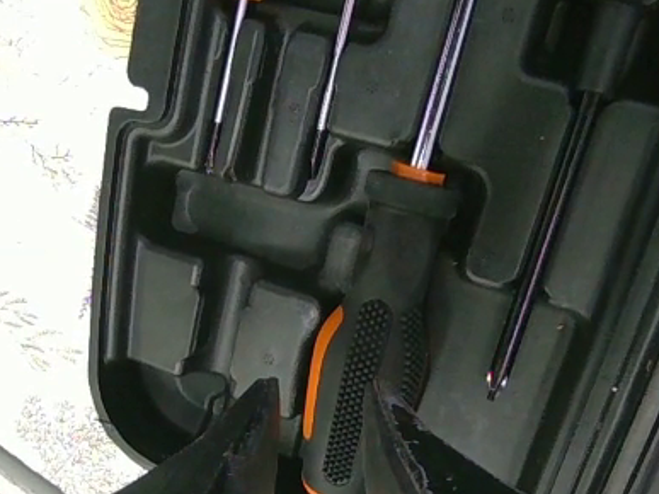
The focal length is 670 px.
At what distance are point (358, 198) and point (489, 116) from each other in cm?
4.3

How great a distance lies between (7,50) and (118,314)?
0.11m

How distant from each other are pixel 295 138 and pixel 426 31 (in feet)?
0.14

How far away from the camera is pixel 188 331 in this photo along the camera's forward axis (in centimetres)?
19.9

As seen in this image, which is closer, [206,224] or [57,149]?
[206,224]

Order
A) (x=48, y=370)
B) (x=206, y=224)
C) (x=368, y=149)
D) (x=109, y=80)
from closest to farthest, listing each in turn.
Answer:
(x=368, y=149) < (x=206, y=224) < (x=109, y=80) < (x=48, y=370)

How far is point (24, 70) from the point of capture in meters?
0.24

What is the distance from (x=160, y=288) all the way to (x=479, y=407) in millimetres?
99

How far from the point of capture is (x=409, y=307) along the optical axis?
174 mm

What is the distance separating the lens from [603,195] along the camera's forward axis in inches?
6.33

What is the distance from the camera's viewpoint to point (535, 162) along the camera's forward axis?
16.5cm

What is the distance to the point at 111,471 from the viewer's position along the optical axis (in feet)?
0.81

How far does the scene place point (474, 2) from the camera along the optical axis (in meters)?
0.16

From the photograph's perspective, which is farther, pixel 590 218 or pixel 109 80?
pixel 109 80

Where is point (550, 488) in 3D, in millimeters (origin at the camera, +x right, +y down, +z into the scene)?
(57, 62, 168)

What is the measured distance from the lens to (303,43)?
17.7 centimetres

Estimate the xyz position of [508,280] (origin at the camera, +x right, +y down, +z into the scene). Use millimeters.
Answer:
(45, 9, 170)

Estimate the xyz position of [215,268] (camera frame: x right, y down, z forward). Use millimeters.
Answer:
(-34, 7, 199)

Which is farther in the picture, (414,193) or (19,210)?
(19,210)

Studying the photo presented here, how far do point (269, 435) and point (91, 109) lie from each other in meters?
0.16

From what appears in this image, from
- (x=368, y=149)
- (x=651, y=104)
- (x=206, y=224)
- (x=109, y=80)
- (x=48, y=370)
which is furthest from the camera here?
(x=48, y=370)

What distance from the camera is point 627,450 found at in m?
0.16

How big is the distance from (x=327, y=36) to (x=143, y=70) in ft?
0.17
